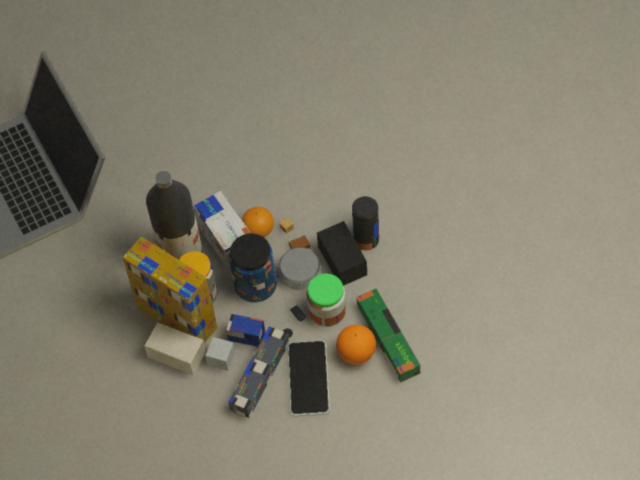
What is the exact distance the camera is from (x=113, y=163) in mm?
3610

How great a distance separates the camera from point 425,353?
131.70 inches

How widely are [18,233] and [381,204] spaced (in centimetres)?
75.9

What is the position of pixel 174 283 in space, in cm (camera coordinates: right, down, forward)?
(-27.7, 8.3, 321.3)

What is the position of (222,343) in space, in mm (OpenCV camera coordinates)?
(-192, 204, 3329)

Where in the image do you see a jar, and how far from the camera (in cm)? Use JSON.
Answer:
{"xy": [326, 300], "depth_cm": 330.8}

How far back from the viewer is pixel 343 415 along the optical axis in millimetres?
3285

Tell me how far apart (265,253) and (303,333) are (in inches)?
7.43

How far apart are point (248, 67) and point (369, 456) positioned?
96.4 centimetres

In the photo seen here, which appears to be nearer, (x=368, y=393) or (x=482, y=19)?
(x=368, y=393)

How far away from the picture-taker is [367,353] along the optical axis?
10.806ft

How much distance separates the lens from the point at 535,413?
3.268m

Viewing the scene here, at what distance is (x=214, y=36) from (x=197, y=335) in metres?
0.781

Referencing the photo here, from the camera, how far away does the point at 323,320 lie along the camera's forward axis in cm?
335.7

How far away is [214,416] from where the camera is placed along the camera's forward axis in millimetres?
3297

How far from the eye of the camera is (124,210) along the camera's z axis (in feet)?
11.641

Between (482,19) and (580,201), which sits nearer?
(580,201)

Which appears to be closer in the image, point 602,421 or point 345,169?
point 602,421

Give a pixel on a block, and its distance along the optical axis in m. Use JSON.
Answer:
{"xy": [220, 353], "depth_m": 3.318}
